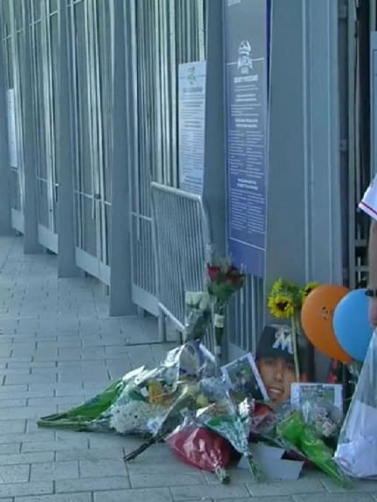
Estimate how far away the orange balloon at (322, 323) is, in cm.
520.3
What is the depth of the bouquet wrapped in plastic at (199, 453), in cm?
520.3
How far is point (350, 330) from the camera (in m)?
4.89
